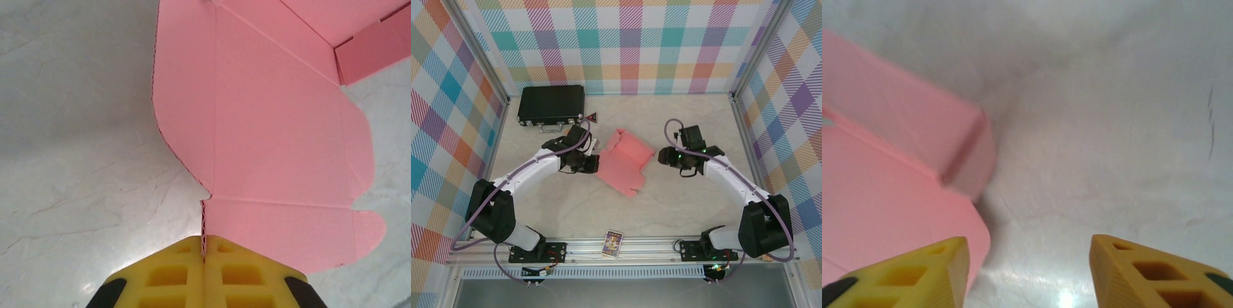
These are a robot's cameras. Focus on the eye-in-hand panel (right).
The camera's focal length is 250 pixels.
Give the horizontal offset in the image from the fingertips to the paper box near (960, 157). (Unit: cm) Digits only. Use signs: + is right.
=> -3.4
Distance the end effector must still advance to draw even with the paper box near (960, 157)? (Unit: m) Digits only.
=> 0.044
